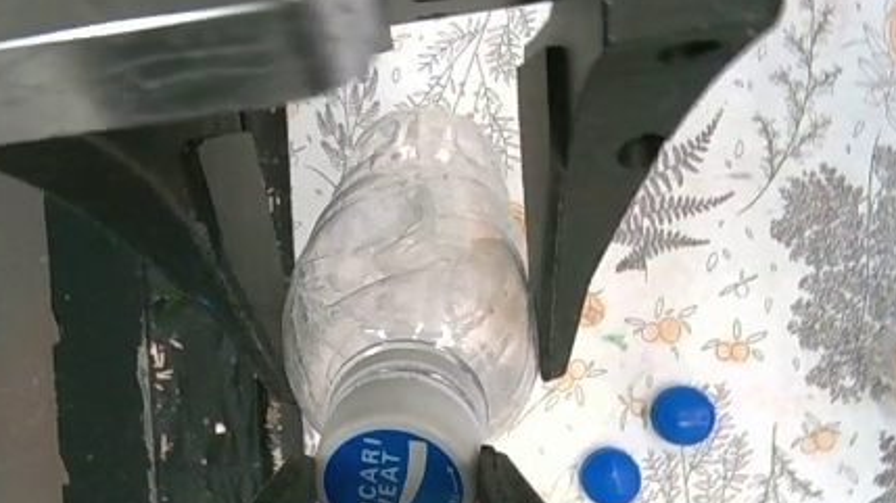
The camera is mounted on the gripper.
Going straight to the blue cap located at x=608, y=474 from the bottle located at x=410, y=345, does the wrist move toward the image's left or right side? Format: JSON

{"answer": "right"}

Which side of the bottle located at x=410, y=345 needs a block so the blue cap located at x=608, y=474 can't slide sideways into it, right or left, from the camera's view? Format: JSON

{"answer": "right"}

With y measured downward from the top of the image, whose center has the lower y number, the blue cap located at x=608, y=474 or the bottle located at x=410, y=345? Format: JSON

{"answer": "the bottle"}

